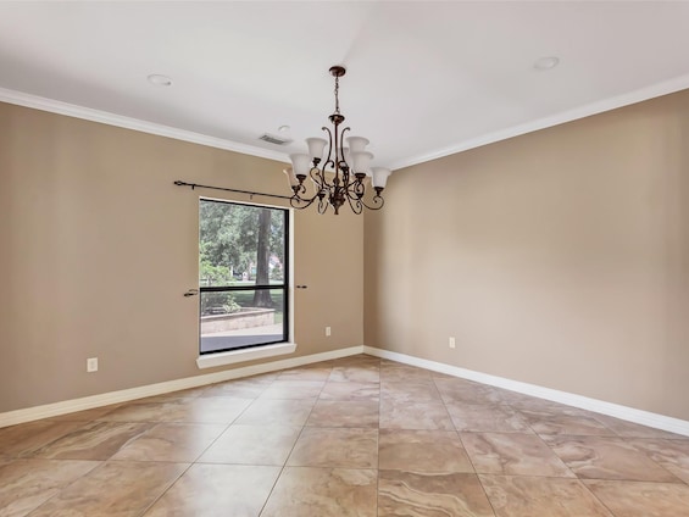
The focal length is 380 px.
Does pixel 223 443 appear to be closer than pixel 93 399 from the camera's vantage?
Yes

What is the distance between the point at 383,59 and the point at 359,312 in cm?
350

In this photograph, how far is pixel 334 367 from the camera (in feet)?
15.0

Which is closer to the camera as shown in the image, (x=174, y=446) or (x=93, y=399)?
(x=174, y=446)

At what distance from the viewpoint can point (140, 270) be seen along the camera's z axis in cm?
358

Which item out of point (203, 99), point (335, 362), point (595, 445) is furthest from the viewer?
point (335, 362)

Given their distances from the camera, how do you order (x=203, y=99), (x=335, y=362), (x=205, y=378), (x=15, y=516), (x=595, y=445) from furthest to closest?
(x=335, y=362), (x=205, y=378), (x=203, y=99), (x=595, y=445), (x=15, y=516)

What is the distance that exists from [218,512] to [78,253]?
2514 mm

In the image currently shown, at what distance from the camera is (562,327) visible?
3.38 meters

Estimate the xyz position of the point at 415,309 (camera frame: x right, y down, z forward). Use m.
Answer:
(0.88, 0.63, 4.69)

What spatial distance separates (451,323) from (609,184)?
2.05m

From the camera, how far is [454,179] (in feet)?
14.1

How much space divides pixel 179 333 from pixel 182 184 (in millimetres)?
1492

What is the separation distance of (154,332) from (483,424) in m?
3.05

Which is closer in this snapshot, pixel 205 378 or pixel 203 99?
pixel 203 99

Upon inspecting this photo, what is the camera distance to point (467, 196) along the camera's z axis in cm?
416

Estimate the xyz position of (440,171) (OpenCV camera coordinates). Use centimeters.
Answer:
(114, -103, 444)

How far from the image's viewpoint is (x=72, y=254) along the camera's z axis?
3.23 meters

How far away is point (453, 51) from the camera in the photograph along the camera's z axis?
2.40 meters

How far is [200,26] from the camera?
2.18 meters

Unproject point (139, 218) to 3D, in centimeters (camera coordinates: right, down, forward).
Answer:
(-192, -37, 357)

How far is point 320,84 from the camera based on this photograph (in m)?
2.84

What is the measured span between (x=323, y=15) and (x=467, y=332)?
3311 mm
